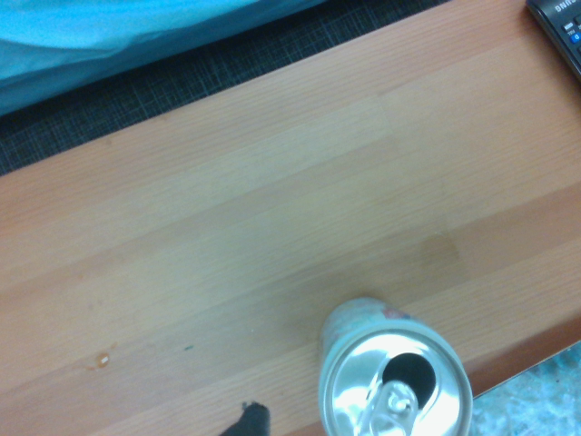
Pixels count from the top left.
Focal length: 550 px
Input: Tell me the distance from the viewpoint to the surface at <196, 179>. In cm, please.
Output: 34.4 centimetres
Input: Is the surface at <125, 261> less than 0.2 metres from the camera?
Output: Nope
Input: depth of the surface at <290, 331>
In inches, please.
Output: 13.1 inches
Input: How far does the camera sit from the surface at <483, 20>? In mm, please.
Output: 354 millimetres
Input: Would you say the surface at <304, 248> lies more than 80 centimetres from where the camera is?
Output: Nope
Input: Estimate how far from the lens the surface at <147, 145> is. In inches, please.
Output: 13.6 inches
